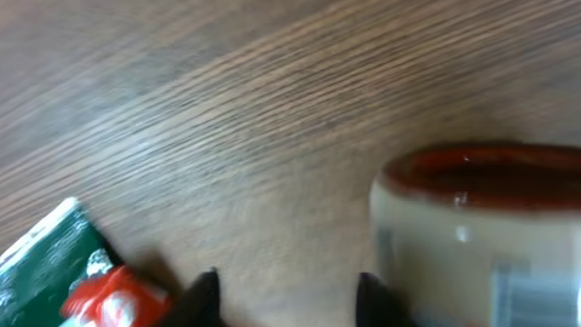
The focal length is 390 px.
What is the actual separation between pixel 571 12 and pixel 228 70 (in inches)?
4.47

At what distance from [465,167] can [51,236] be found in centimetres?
17.8

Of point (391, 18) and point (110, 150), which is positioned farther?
point (110, 150)

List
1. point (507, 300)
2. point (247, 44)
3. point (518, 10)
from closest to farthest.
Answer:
point (507, 300) < point (518, 10) < point (247, 44)

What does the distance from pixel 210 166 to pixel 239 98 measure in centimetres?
3.0

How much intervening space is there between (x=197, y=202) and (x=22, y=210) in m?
0.09

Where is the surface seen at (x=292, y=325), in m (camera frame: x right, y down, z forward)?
(0.001, 0.066, 0.163)

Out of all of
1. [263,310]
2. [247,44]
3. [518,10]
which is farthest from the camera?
[263,310]

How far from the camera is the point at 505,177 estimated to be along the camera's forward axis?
0.428ft

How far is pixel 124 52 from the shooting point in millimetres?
154

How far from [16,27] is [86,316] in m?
0.13

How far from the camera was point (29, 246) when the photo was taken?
184 mm

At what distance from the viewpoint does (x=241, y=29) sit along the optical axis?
14.1 centimetres

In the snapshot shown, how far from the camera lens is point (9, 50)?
16.6 centimetres

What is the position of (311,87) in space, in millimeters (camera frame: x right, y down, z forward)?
(8, -27, 140)

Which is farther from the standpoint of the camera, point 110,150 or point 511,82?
point 110,150

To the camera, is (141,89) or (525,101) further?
(141,89)

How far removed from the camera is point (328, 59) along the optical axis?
137 mm

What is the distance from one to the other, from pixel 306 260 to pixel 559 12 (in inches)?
4.71

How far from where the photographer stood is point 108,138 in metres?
0.16

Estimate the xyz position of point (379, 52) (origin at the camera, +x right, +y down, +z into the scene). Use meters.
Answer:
(0.030, -0.038, 0.133)

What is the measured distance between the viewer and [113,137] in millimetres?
163

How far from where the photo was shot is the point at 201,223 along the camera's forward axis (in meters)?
0.16
